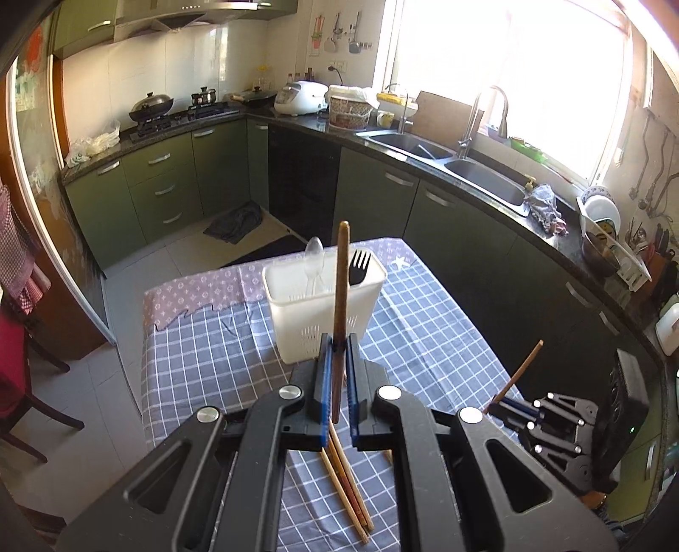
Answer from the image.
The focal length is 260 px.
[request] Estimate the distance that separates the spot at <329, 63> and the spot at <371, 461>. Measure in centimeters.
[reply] Around 207.0 centimeters
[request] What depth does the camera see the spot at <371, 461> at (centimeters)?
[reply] Around 28.7 centimeters
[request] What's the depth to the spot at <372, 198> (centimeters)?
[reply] Around 108.0 centimeters
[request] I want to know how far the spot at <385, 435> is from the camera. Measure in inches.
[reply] Around 2.6 inches
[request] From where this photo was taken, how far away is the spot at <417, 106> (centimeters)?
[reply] Around 118.4 centimeters
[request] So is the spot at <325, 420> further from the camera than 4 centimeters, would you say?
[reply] Yes
